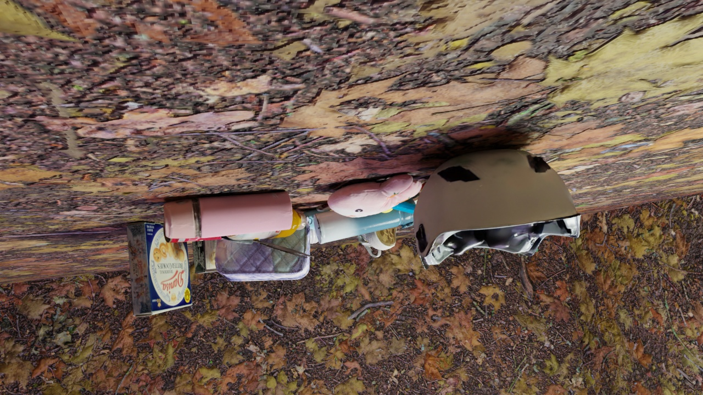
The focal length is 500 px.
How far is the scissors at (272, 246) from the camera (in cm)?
93.9
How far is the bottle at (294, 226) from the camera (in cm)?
95.3
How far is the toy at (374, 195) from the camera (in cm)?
87.0
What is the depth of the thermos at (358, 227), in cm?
105.9
